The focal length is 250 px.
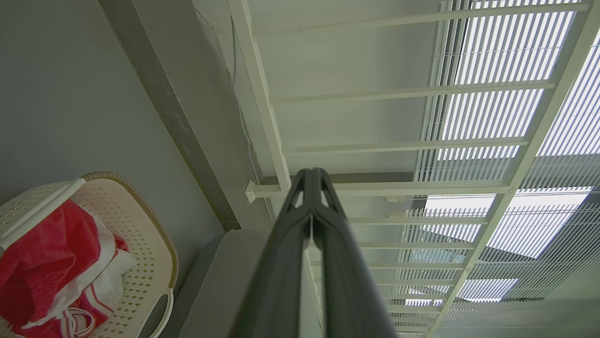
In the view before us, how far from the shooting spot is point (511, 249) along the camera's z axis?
4.358 feet

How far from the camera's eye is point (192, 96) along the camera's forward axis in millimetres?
663

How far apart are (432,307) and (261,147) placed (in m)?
1.43

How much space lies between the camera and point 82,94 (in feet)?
1.46

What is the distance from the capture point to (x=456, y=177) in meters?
1.04

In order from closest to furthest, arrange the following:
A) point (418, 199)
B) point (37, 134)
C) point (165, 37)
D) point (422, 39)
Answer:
1. point (37, 134)
2. point (165, 37)
3. point (422, 39)
4. point (418, 199)

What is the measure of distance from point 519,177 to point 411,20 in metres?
0.65

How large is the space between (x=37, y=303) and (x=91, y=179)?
185 millimetres

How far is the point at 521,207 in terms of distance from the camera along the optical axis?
114.4 cm

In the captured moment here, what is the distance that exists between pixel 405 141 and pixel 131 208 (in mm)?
1001

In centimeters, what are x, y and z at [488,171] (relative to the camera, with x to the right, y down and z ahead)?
(78.3, 1.0, 99.9)

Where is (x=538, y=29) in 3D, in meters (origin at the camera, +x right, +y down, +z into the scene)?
(0.694, -0.405, 0.657)

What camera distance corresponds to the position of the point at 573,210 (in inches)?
44.02

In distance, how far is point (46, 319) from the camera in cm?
33.6

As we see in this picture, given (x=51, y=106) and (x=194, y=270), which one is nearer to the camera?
(x=51, y=106)

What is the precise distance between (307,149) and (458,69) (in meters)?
0.55

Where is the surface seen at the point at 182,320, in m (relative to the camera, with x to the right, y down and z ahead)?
(-0.271, 0.348, 0.564)

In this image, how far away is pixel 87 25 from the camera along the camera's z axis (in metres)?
0.45

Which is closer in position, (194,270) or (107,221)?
(107,221)

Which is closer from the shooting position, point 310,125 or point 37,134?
point 37,134

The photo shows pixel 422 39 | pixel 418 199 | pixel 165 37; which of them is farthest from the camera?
pixel 418 199

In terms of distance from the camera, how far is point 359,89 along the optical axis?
0.94 metres

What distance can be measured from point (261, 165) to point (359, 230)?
58.7 cm
